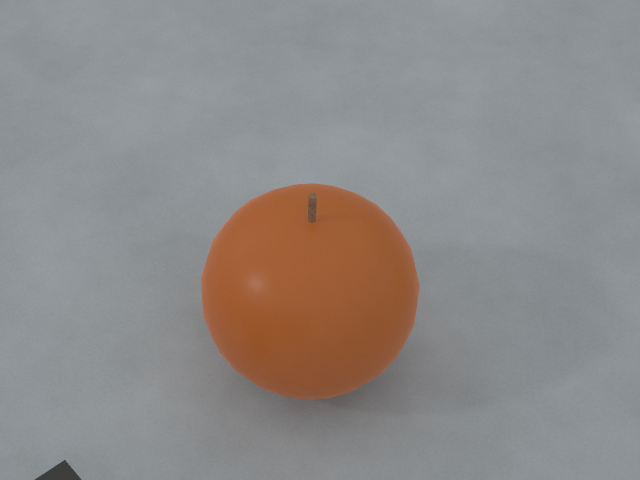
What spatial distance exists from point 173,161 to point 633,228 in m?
0.186

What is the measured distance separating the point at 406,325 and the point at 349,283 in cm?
2.9

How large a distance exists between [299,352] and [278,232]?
3.7 centimetres

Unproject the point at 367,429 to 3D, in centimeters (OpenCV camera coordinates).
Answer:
(1.6, 6.3, 36.6)

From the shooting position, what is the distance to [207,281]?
0.349 m

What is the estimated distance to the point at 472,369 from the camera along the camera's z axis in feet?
1.261

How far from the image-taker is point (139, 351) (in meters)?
0.387

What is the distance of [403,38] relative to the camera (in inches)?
20.33

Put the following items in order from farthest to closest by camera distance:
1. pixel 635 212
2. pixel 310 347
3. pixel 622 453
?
pixel 635 212, pixel 622 453, pixel 310 347

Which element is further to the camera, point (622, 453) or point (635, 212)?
point (635, 212)

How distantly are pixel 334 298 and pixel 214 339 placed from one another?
0.047 m

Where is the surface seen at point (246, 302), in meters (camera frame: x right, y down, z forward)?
(-0.022, 0.019, 0.335)

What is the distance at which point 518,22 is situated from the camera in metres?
0.527

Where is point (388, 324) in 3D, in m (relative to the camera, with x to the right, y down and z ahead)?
(0.021, 0.026, 0.340)

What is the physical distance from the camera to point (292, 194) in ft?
1.152

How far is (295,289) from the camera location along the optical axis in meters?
0.330

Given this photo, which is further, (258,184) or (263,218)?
(258,184)

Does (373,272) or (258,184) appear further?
(258,184)

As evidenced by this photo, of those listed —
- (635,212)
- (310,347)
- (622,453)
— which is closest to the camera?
(310,347)

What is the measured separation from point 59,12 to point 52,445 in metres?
0.243

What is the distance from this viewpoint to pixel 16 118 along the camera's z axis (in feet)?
1.545

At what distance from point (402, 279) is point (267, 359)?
48 millimetres

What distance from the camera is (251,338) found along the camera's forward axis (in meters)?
0.336
